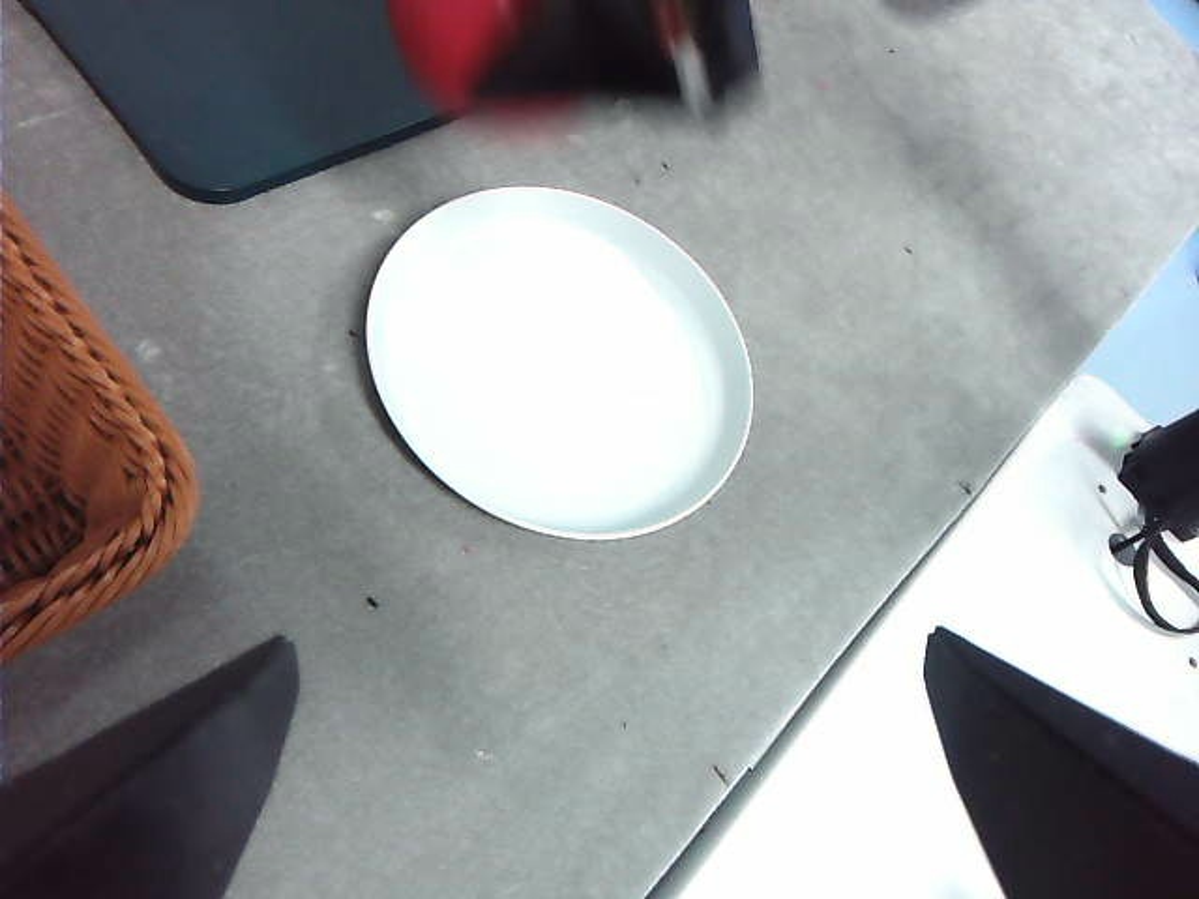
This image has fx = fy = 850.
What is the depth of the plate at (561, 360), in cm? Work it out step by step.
Real size: about 18.9 cm
Opposite edges: (377, 272), (741, 454)
Apparent size = sqrt((741 - 377)^2 + (454 - 272)^2) = 407 px
Distance from the camera = focal length * real size / apparent size = 850 * 18.9 / 407 = 39.5 cm
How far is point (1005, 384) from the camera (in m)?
0.522
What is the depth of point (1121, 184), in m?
0.665
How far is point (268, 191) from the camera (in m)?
0.395
